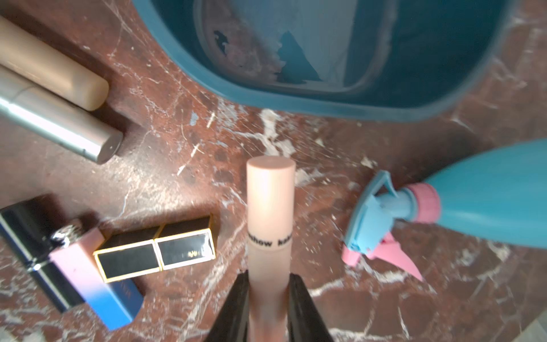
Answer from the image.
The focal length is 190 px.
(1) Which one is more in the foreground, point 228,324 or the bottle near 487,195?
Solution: point 228,324
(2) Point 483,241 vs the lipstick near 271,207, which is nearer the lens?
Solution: lipstick near 271,207
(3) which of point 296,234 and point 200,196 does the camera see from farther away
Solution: point 296,234
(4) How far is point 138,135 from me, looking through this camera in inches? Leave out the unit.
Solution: 5.2
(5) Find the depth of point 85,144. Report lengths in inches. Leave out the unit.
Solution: 4.3
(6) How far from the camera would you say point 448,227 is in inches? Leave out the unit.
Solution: 6.1
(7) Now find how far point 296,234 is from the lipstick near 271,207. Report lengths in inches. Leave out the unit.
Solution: 4.6
